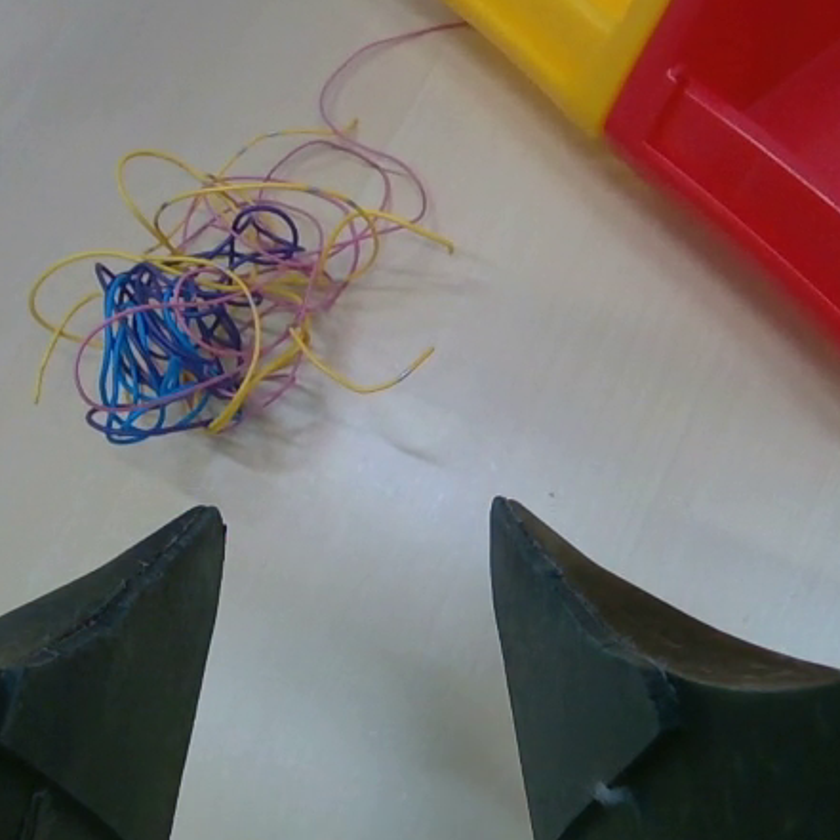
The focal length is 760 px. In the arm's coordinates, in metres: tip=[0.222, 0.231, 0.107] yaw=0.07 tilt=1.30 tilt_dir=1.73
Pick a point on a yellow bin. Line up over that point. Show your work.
Yellow bin: pixel (574, 23)
Going straight down, the gripper lands at: (452, 597)
Gap right in the image ≈ 0.057 m
Gap up in the image ≈ 0.154 m
Image right, in the arm's axes = (cos(yaw), sin(yaw)) = (cos(0.07), sin(0.07)) = (0.998, 0.070)
Image up, in the arm's axes = (-sin(yaw), cos(yaw)) = (-0.070, 0.998)
Move = gap right · image right + gap up · image up = 0.057 · (0.998, 0.070) + 0.154 · (-0.070, 0.998) = (0.046, 0.158) m
Goal = tip + move = (0.222, 0.231) + (0.046, 0.158) = (0.268, 0.389) m
Length of the move = √(0.046² + 0.158²) = 0.165 m
Already lined up (within 0.02 m)? 0.165 ≥ 0.02, so no
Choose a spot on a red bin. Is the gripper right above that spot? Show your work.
Red bin: pixel (802, 96)
Going straight down, the gripper lands at: (452, 597)
Gap right in the image ≈ 0.124 m
Gap up in the image ≈ 0.147 m
Image right, in the arm's axes = (cos(yaw), sin(yaw)) = (cos(0.07), sin(0.07)) = (0.998, 0.070)
Image up, in the arm's axes = (-sin(yaw), cos(yaw)) = (-0.070, 0.998)
Move = gap right · image right + gap up · image up = 0.124 · (0.998, 0.070) + 0.147 · (-0.070, 0.998) = (0.113, 0.155) m
Goal = tip + move = (0.222, 0.231) + (0.113, 0.155) = (0.335, 0.386) m
Length of the move = √(0.113² + 0.155²) = 0.192 m
Lined up (within 0.02 m)? 0.192 ≥ 0.02, so no
